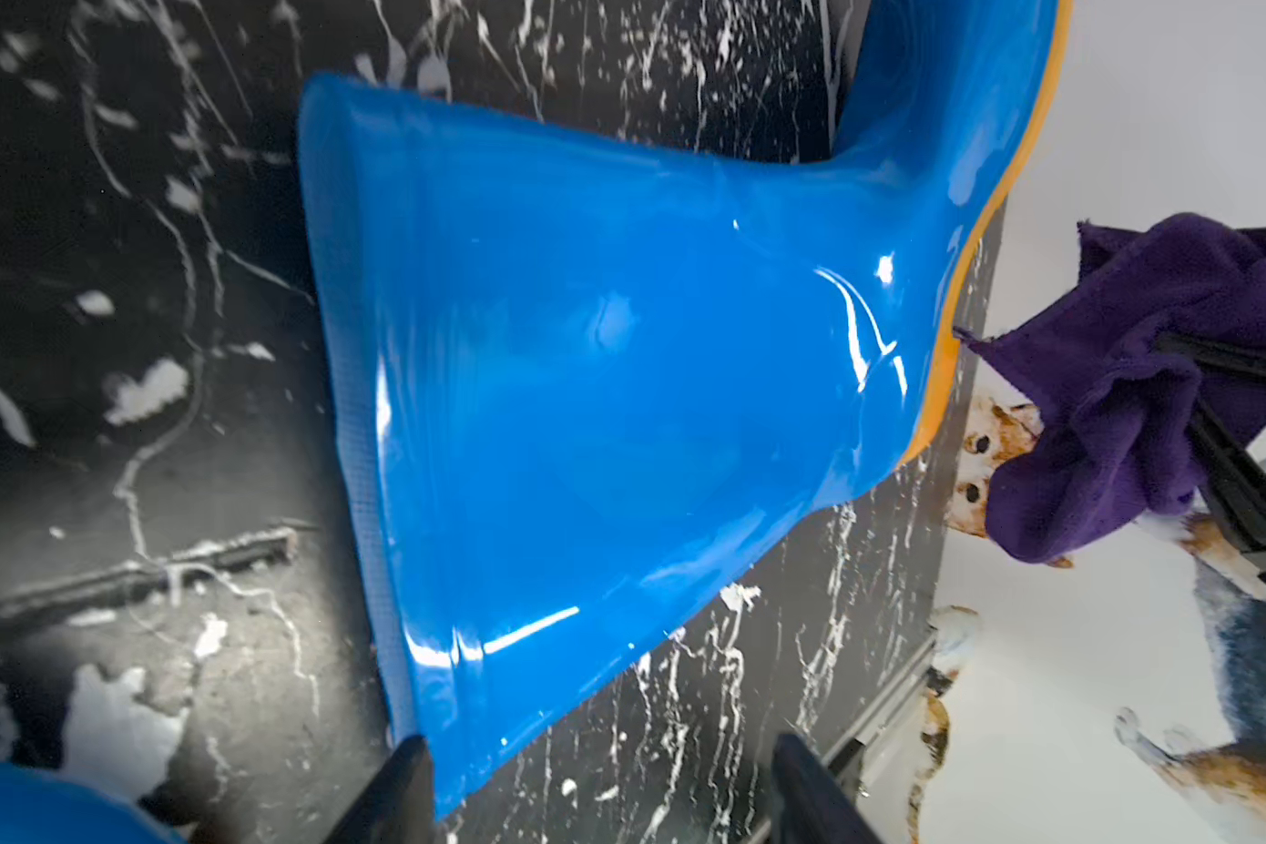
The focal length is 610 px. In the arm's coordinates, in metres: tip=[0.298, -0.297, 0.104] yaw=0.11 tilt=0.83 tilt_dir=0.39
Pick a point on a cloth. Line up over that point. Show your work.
Cloth: at (1151, 398)
Going straight down, the gripper lands at: (391, 602)
Offset right in the image: about 0.258 m
Offset up in the image: about 0.020 m
Image right, in the arm's axes = (cos(yaw), sin(yaw)) = (cos(0.11), sin(0.11)) = (0.994, 0.110)
Image up, in the arm's axes = (-sin(yaw), cos(yaw)) = (-0.110, 0.994)
Move = offset right * image right + offset up * image up = 0.258 * (0.994, 0.110) + 0.020 * (-0.110, 0.994) = (0.254, 0.048) m
New position = tip + move = (0.298, -0.297) + (0.254, 0.048) = (0.552, -0.249) m
Distance to move = sqrt(0.254^2 + 0.048^2) = 0.258 m
Lined up already (within 0.02 m)? 0.258 >= 0.02, so no
